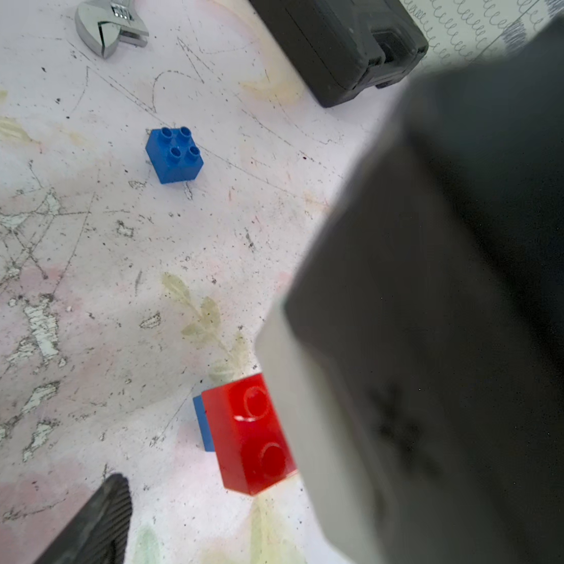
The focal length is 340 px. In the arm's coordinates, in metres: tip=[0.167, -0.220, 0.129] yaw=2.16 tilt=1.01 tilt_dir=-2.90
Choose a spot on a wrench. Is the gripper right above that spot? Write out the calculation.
Wrench: pixel (108, 29)
Where the gripper would land: (139, 485)
Offset right in the picture ≈ -0.068 m
Offset up in the picture ≈ 0.304 m
Picture right, in the arm's axes = (cos(yaw), sin(yaw)) = (cos(2.16), sin(2.16)) = (-0.556, 0.831)
Picture up, in the arm's axes = (-sin(yaw), cos(yaw)) = (-0.831, -0.556)
Move = offset right × picture right + offset up × picture up = -0.068 × (-0.556, 0.831) + 0.304 × (-0.831, -0.556) = (-0.215, -0.226) m
New position = tip + move = (0.167, -0.220) + (-0.215, -0.226) = (-0.048, -0.446) m
Distance to move = √((-0.215)² + (-0.226)²) = 0.312 m
Lined up (within 0.02 m)? 0.312 ≥ 0.02, so no
